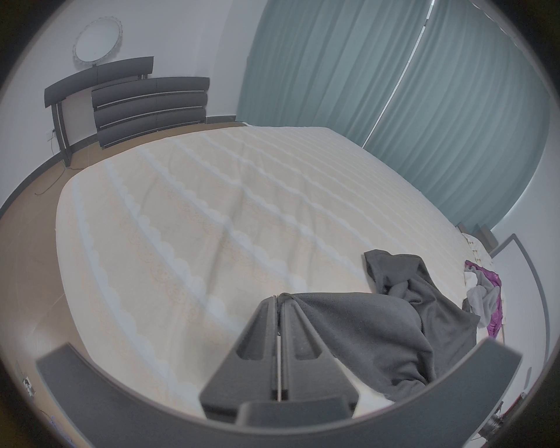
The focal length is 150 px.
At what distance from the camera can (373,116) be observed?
1033 millimetres

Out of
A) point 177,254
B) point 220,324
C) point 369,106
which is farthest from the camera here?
point 369,106

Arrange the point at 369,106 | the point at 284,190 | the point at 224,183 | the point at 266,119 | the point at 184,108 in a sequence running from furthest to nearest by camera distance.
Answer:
1. the point at 266,119
2. the point at 184,108
3. the point at 369,106
4. the point at 284,190
5. the point at 224,183

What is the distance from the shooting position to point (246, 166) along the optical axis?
0.292 m

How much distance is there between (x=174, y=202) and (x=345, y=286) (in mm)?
260

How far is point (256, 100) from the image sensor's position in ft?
5.020

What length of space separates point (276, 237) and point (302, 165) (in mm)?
255

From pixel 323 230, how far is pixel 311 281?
92 mm

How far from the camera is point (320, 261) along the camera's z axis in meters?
0.198

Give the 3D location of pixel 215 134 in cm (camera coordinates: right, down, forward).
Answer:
(-17.6, -24.7, 35.9)

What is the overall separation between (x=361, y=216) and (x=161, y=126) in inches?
72.68

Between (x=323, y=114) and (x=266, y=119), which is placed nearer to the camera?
(x=323, y=114)

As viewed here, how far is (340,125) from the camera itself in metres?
1.243

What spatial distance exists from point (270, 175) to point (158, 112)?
1679 mm

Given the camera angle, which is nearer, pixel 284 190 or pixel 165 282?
pixel 165 282

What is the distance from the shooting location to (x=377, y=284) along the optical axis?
185 millimetres

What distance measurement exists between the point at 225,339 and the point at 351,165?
0.640 metres

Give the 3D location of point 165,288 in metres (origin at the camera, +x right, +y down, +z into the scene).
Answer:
(-0.108, 0.061, 0.116)

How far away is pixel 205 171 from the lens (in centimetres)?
24.6

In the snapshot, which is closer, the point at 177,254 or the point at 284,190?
the point at 177,254

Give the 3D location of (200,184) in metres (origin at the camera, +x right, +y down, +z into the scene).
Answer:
(-0.127, -0.064, 0.223)

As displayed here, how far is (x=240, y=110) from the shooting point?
1721 mm

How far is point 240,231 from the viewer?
18.8 cm
